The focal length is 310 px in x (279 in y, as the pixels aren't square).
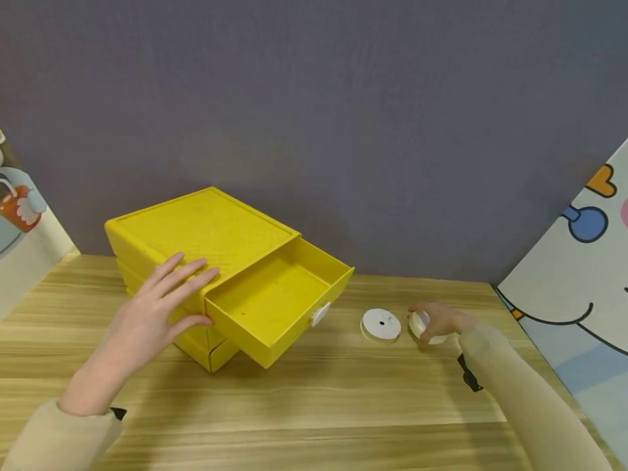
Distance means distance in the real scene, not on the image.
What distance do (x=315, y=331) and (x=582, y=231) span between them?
1.867ft

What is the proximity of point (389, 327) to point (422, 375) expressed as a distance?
0.111 metres

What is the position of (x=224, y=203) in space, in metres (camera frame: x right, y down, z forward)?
(-0.148, -0.059, 0.517)

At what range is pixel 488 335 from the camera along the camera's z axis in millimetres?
409

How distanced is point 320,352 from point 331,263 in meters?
0.206

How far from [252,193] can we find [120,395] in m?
0.386

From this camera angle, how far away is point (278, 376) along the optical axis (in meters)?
0.507

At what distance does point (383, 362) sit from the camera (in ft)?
1.823

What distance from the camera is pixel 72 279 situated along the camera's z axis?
24.42 inches

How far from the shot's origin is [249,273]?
47.5 cm

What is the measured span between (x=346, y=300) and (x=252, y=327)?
31.3 centimetres

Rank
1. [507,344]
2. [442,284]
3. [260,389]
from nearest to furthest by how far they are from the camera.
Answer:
[507,344]
[260,389]
[442,284]

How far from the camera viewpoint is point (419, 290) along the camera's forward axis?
73.8 centimetres

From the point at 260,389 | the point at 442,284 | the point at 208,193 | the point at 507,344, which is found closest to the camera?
the point at 507,344

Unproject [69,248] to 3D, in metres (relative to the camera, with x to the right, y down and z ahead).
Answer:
(-0.496, 0.030, 0.654)

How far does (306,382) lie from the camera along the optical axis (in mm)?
507

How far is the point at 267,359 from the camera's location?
0.349 meters

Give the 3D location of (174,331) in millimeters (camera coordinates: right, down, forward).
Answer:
(-156, 120, 352)

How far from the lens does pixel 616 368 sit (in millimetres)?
500

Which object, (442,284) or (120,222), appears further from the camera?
(442,284)

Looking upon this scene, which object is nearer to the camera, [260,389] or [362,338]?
[260,389]

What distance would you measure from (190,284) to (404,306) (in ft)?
1.601

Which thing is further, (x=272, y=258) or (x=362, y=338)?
(x=362, y=338)
